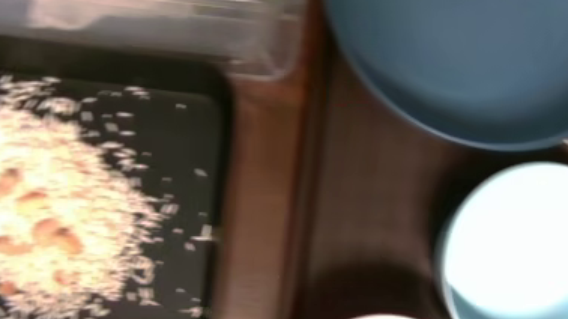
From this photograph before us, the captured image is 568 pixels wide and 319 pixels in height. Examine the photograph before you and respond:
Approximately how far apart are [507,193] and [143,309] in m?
0.230

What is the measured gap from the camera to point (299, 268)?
11.89 inches

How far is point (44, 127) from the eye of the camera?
1.004 feet

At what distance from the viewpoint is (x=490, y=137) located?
0.974ft

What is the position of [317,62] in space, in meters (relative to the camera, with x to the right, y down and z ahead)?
(0.022, -0.062, 0.322)

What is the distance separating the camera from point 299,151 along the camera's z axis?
1.028ft

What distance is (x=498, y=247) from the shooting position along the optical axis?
29.5cm

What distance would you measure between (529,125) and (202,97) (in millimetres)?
204

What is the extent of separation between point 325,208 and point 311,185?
1.7 centimetres

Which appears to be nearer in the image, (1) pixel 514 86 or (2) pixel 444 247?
(2) pixel 444 247

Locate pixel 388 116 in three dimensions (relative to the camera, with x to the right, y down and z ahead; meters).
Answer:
(0.068, -0.027, 0.320)

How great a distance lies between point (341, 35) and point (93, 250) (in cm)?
19.7

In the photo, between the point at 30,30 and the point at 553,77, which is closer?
the point at 30,30

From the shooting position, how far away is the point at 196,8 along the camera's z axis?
9.02 inches

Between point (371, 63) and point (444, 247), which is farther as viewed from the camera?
point (371, 63)

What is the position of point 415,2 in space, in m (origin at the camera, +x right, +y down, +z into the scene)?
(0.087, -0.103, 0.329)

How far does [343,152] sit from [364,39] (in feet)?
0.239

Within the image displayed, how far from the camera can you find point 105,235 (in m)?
0.298

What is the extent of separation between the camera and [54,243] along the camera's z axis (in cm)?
29.5

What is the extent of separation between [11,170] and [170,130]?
0.330 feet

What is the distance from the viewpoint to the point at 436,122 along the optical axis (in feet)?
0.992
